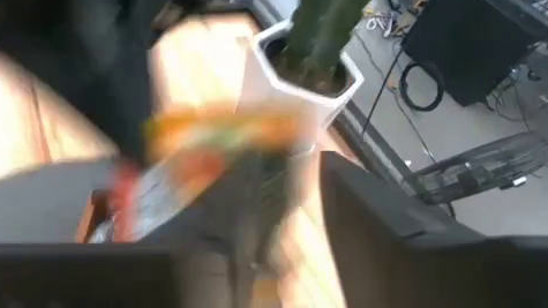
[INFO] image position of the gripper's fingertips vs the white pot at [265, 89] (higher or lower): lower
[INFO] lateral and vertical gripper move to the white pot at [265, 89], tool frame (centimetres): 0.3 to the left / 7.7 down
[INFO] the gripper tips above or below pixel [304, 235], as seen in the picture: above
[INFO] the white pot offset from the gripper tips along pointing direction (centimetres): 30.1
